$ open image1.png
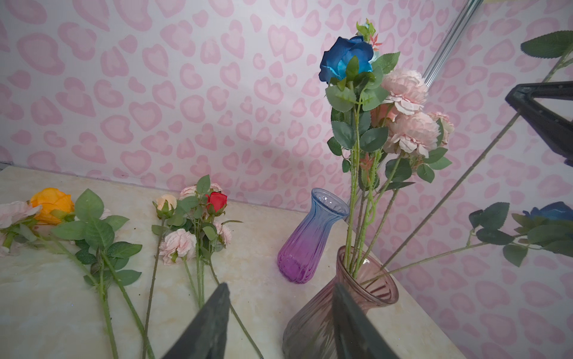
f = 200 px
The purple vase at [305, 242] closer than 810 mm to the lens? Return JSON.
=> {"answer": true}
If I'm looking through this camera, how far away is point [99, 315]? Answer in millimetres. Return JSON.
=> {"answer_mm": 302}
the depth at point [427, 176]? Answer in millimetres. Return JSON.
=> {"answer_mm": 400}
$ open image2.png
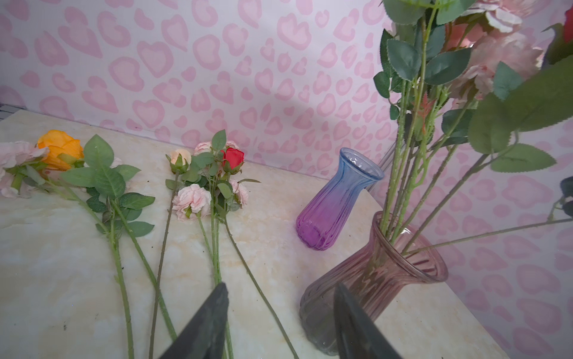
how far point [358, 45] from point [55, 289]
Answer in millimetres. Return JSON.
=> {"answer_mm": 796}
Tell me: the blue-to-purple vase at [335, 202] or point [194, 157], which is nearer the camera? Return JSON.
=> {"answer": "blue-to-purple vase at [335, 202]"}
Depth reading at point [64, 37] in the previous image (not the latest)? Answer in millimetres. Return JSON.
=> {"answer_mm": 420}
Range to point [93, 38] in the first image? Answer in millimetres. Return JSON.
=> {"answer_mm": 436}
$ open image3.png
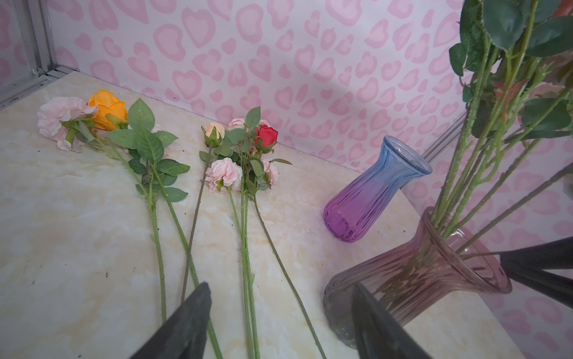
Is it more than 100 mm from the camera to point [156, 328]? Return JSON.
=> {"answer": true}
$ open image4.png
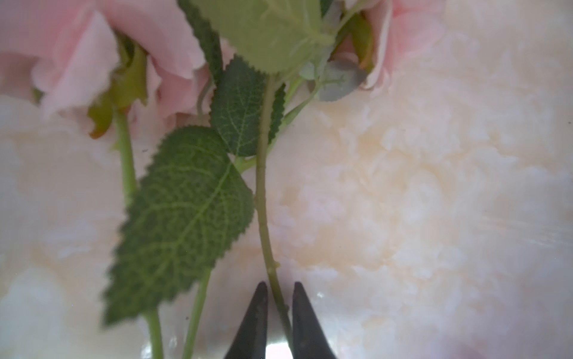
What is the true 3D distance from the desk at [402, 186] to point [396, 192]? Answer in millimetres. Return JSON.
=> {"answer_mm": 5}
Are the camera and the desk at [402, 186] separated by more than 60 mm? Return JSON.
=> {"answer": true}
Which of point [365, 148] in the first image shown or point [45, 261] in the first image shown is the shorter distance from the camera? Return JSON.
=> {"answer": "point [365, 148] in the first image shown"}
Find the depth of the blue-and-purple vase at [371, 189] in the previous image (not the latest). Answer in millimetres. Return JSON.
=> {"answer_mm": 402}
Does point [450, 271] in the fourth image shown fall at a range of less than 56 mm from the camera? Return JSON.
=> {"answer": false}
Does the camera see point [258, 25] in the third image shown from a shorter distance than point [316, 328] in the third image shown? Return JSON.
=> {"answer": false}
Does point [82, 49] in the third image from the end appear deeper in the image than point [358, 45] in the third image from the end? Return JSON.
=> {"answer": false}
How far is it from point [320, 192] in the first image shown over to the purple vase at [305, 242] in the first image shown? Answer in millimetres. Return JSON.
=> {"answer_mm": 121}
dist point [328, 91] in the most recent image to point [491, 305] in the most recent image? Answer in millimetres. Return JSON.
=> {"answer_mm": 145}
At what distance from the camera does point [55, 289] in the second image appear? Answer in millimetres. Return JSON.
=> {"answer_mm": 244}
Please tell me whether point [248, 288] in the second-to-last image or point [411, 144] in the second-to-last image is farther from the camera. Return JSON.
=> {"answer": "point [411, 144] in the second-to-last image"}
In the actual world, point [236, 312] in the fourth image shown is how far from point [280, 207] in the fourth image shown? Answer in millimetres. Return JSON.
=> {"answer_mm": 50}
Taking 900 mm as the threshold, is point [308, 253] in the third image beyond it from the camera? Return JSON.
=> {"answer": false}
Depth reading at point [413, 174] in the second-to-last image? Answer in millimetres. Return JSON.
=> {"answer_mm": 349}
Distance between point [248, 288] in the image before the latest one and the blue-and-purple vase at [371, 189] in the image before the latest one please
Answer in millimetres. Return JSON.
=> {"answer_mm": 287}
